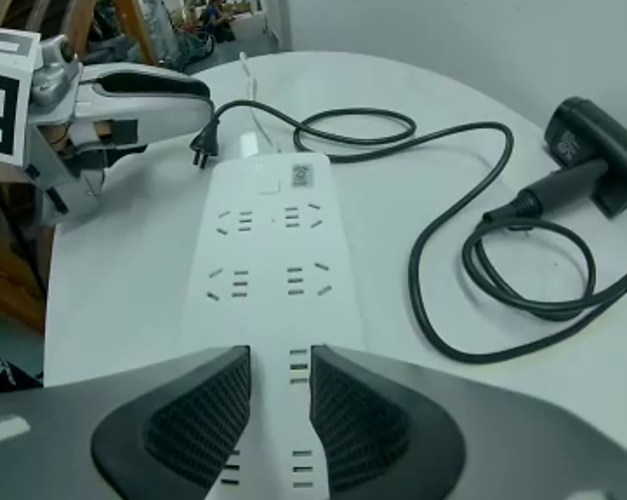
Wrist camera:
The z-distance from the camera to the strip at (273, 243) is 14 cm.
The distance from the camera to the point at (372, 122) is 27 cm.
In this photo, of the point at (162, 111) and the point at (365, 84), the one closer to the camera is the point at (162, 111).
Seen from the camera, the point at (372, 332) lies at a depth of 15 cm.
